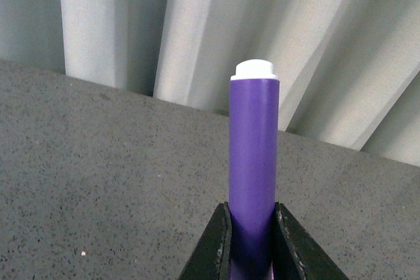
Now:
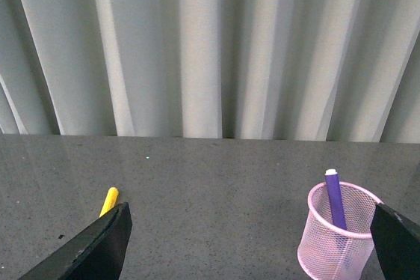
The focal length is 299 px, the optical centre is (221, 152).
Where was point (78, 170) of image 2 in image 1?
out of view
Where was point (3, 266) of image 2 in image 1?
out of view
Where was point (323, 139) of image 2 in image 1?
[283, 128]
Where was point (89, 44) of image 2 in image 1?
out of view
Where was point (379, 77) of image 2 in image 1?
[394, 50]
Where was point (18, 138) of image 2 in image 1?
out of view
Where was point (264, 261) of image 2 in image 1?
out of view
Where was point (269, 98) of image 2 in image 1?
[208, 39]
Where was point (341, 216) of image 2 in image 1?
out of view
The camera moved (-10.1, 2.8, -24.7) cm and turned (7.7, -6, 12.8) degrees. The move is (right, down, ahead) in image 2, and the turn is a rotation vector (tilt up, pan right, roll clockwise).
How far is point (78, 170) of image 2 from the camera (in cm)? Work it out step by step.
Match in image 1: out of view, so can't triangulate
Depth by eye ≈ 54.1 cm
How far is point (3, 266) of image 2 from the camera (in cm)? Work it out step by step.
Match in image 1: out of view, so can't triangulate
Depth by eye ≈ 36.4 cm
